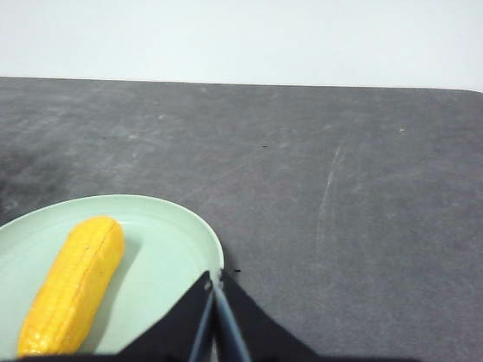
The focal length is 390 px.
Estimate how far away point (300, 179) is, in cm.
43.8
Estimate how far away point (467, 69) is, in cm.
67.9
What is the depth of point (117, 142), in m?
0.537
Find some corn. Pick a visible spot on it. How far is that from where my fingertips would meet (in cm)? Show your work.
Where the fingertips would meet: pixel (214, 280), depth: about 13.4 cm
Corn: pixel (58, 322), depth: about 22.9 cm
Ahead = object depth - fingertip depth = 22.9 - 13.4 = 9.5 cm
Right of the fingertips: about -9.2 cm
Down from the fingertips: about 4.3 cm
Distance = sqrt(ahead^2 + right^2 + down^2) = sqrt(9.5^2 + (-9.2)^2 + 4.3^2) = 13.9 cm
